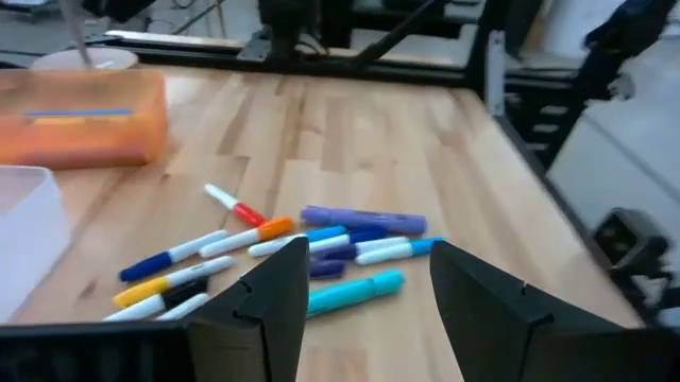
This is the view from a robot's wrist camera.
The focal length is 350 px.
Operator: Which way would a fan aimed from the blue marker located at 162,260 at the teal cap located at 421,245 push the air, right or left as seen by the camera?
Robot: right
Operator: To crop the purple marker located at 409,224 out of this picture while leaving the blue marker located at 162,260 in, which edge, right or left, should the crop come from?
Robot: right
